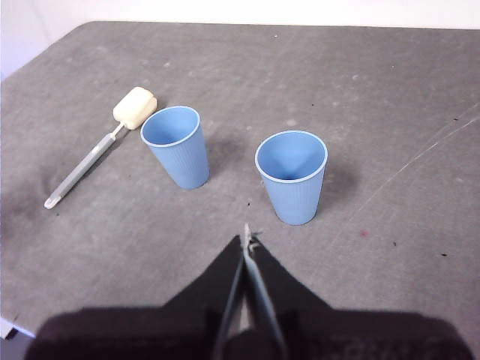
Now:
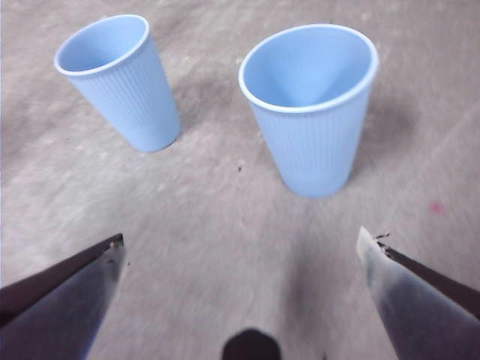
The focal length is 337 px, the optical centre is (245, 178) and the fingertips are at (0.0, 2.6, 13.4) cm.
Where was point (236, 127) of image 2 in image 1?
[246, 175]
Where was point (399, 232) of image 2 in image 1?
[340, 247]
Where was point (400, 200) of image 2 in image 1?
[343, 229]
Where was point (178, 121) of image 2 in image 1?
[208, 169]
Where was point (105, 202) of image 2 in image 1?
[161, 221]
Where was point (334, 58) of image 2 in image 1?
[307, 150]
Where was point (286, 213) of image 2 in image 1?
[276, 233]
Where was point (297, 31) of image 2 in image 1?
[286, 133]
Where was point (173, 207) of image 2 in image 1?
[207, 226]
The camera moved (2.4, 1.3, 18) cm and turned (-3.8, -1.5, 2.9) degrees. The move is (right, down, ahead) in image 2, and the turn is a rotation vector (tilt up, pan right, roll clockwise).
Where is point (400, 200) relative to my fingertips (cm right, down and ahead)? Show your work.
Same point in image 1: (343, 229)
Lens distortion: small
With the camera's turn undone = (343, 229) rotated by (3.8, 1.5, -2.9) degrees = (354, 201)
Shift in x = 354 - 400 = -46 px
Pixels from centre = 354 - 245 = 109 px
Depth = (focal length · move right - pixels from centre · move ahead) / shift = (337 · 2.4 - 109 · 18) / (-46) = (808.8 - 1962) / (-46) = -1153.2 / (-46) = 25.1 cm
Right of the camera ≈ 11.3 cm
Down from the camera ≈ 1.6 cm
From the fingertips = (right, down, depth) - fingertips = (11.3, 1.6, 25.1) - (0.0, 2.6, 13.4) = (11.3, -1.0, 11.7) cm
Between the fingers? no
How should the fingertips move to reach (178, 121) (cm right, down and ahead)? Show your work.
Same point in image 1: (208, 169)
Lens distortion: small
With the camera's turn undone = (208, 169) rotated by (3.8, 1.5, -2.9) degrees = (216, 148)
Shift in x = 216 - 178 = 38 px
Pixels from centre = 216 - 245 = -29 px
Depth = (focal length · move right - pixels from centre · move ahead) / shift = (337 · 2.4 - (-29) · 18) / 38 = (808.8 - (-522)) / 38 = 1330.8 / 38 = 35.0 cm
Right of the camera = (x - centre x) · depth / focal length = (178 - 245) · 35.0 / 337 = -7.0 cm
Down from the camera = (y - centre y) · depth / focal length = (121 - 178) · 35.0 / 337 = -5.9 cm
From the fingertips = (right, down, depth) - fingertips = (-7.0, -5.9, 35.0) - (0.0, 2.6, 13.4) = (-7.0, -8.5, 21.6) cm
Between the fingers? no
